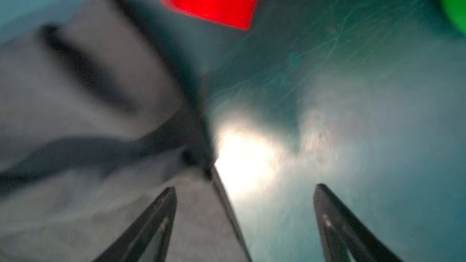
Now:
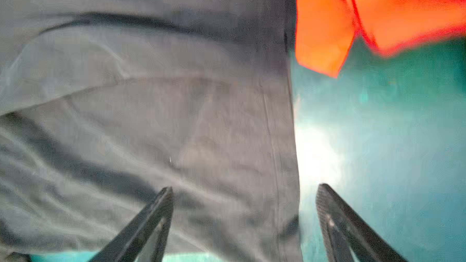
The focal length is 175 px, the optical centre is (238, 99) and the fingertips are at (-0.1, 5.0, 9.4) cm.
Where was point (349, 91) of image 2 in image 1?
[273, 51]
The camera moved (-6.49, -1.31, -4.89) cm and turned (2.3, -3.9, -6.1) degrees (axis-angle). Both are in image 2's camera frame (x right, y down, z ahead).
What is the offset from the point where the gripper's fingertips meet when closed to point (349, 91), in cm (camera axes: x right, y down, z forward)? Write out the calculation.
Match in image 1: (273, 51)
Lens distortion: small
Corrected for the turn = (273, 51) rotated by (-2.3, 3.9, 6.1) degrees = (290, 62)
Shift in x = 290 - 349 = -59 px
Pixels from centre = 290 - 238 = 52 px
Depth = (focal length * move right - pixels from centre * move ahead) / shift = (175 * (-6.49) - 52 * (-4.89)) / (-59) = (-1135.75 - (-254.28)) / (-59) = -881.47 / (-59) = 14.9 cm
Right of the camera = (x - centre x) * depth / focal length = (349 - 238) * 14.9 / 175 = 9.5 cm
Down from the camera = (y - centre y) * depth / focal length = (91 - 99) * 14.9 / 175 = -0.7 cm
From the fingertips = (right, down, depth) - fingertips = (9.5, -0.7, 14.9) - (-0.1, 5.0, 9.4) = (9.6, -5.7, 5.5) cm
Between the fingers? no
